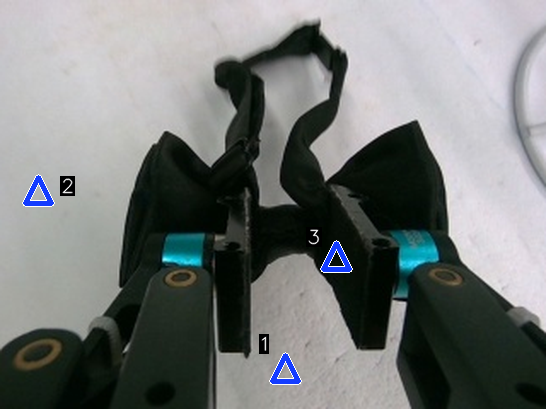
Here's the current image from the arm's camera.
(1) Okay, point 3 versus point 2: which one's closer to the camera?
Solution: point 3
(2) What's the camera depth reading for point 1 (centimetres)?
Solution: 14.5
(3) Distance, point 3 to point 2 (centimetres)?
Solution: 12.6
